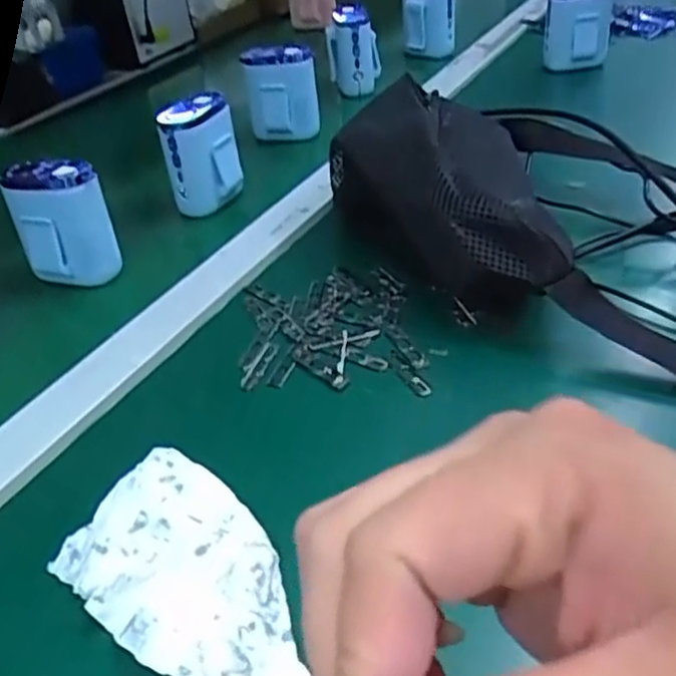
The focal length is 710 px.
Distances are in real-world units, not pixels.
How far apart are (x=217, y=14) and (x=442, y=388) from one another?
876 millimetres

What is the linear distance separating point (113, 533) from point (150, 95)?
2.532ft

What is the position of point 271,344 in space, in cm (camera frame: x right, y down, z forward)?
(-4.1, 0.4, 43.1)

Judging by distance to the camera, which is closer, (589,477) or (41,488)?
(589,477)

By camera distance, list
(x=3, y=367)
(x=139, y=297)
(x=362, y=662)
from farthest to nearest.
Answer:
(x=139, y=297) → (x=3, y=367) → (x=362, y=662)

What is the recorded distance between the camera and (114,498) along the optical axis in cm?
32.3

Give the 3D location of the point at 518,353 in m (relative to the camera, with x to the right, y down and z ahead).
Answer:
(0.105, 0.009, 0.413)

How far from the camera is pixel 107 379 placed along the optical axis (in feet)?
1.35

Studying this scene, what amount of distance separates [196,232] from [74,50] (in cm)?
46.3

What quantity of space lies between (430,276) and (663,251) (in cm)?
17.8

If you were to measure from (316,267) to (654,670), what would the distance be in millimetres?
407

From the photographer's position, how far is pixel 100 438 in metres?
0.38

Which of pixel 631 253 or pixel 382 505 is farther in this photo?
pixel 631 253

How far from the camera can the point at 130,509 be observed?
318mm

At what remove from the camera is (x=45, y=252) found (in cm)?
49.1

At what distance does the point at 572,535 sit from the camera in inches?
4.78

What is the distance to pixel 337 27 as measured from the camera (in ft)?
2.53

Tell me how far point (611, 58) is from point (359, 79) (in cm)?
35.1

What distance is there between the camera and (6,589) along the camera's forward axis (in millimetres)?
305

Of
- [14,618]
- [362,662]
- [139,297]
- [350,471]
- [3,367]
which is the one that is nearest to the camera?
[362,662]

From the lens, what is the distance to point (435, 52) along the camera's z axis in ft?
2.95

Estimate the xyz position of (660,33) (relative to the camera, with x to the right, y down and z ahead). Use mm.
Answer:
(396, -374, 868)

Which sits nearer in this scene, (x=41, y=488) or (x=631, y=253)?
(x=41, y=488)
